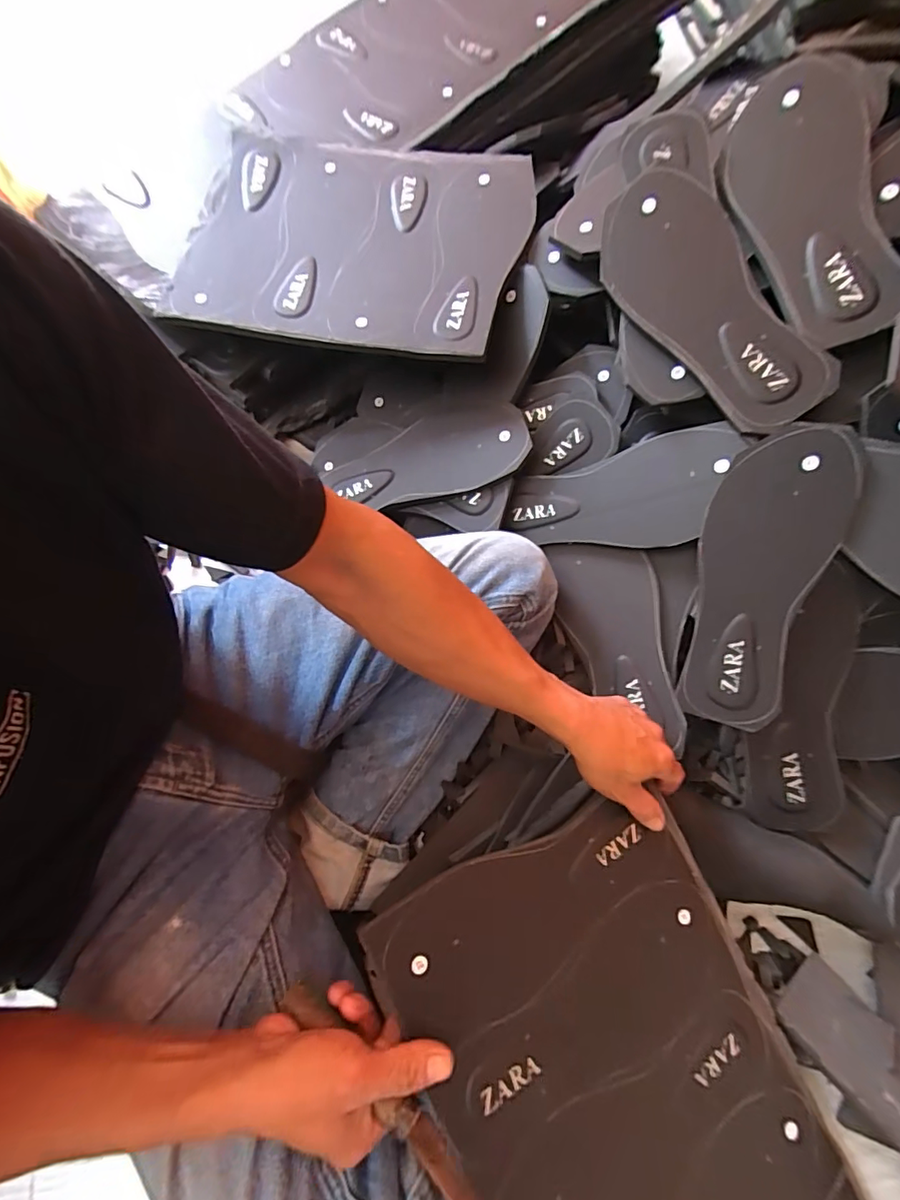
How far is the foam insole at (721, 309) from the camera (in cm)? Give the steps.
Endpoints: (623, 190), (792, 423)
True size ≈ 24.3 cm
Apparent size = √((792 - 623)² + (423 - 190)²) = 288 px
Focal length ≈ 500 px
Distance from the camera = focal length · true size / apparent size = 500 · 24.3 / 288 = 42.2 cm
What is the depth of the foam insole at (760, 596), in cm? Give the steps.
Endpoints: (820, 424), (704, 719)
True size ≈ 26.8 cm
Apparent size = √((820 - 704)² + (719 - 424)²) = 317 px
Distance from the camera = focal length · true size / apparent size = 500 · 26.8 / 317 = 42.3 cm
